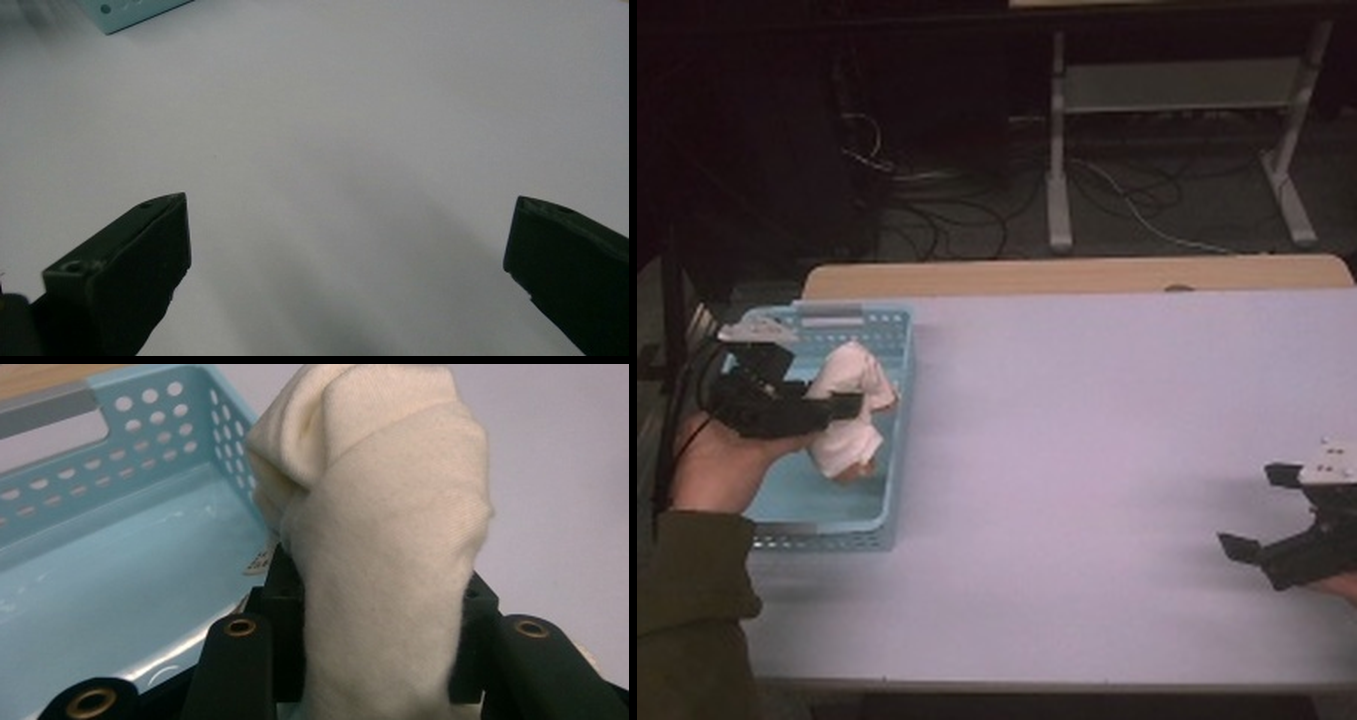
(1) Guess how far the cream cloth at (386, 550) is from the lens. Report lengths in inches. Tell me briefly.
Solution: About 2.7 in from the camera.
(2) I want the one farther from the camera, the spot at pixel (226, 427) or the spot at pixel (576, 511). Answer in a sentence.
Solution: That's the spot at pixel (576, 511).
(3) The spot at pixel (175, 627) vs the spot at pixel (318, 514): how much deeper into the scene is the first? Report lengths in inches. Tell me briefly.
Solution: 6.1 in.
